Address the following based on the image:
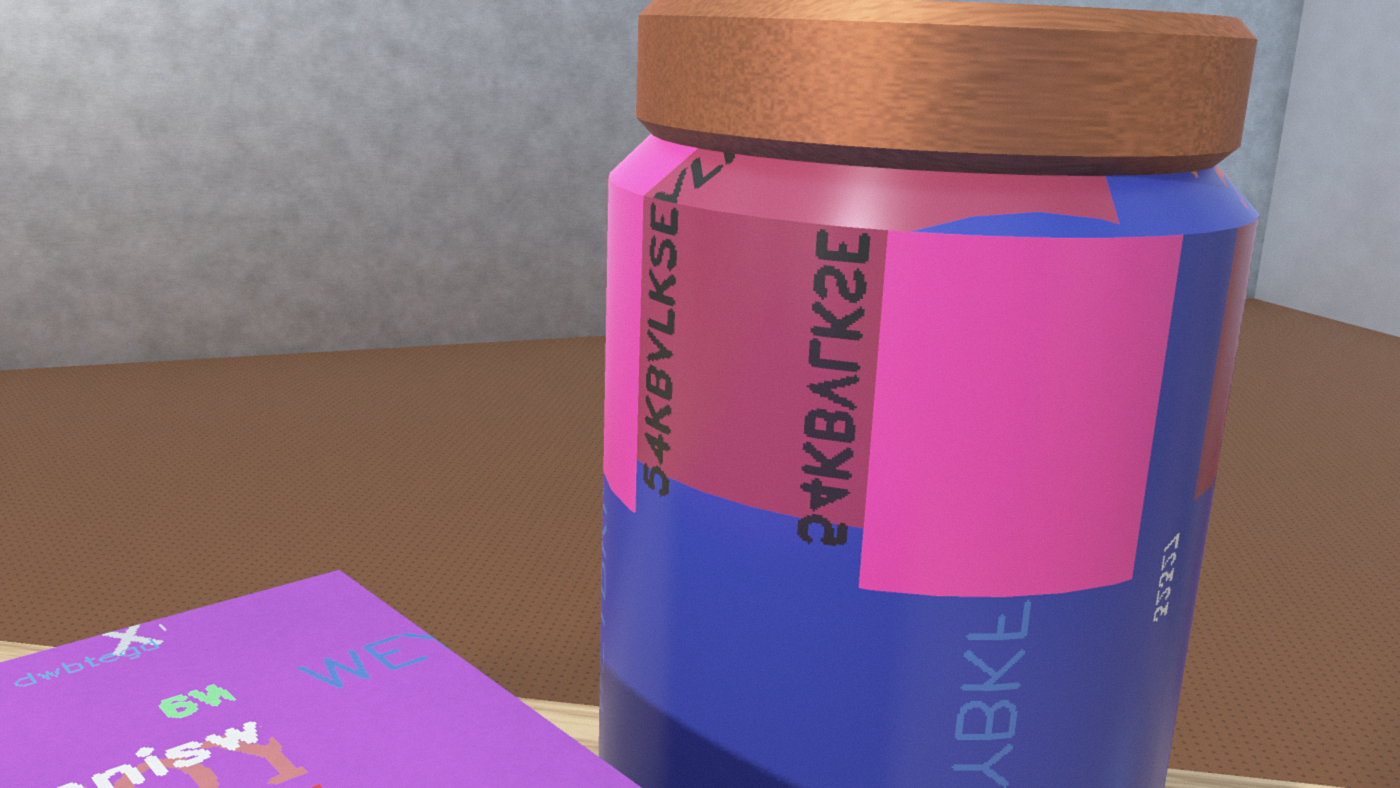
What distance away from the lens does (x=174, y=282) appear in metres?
2.65

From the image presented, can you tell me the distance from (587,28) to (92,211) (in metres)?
1.13

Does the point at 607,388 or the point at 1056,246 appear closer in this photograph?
the point at 1056,246

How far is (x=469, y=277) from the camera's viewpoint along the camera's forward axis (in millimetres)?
2890

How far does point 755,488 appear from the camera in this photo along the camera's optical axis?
4.86 inches

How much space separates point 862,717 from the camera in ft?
0.41

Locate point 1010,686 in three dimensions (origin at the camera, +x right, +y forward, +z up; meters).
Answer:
(0.031, 0.124, -0.029)

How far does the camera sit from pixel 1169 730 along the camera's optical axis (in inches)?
5.65

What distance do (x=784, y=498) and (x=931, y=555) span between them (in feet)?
0.05

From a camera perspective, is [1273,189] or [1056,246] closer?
[1056,246]

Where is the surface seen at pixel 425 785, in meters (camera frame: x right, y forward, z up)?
(-0.022, 0.101, -0.032)

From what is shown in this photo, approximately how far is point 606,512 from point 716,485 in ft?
0.09

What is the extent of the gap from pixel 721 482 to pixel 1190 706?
4.837 ft

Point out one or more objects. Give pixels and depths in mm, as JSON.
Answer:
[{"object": "jar", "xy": [915, 390], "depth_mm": 115}]

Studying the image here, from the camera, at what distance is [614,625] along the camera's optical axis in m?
0.15

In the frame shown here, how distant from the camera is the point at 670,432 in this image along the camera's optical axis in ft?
0.43

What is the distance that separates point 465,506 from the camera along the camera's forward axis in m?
1.95

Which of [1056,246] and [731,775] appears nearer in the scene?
[1056,246]
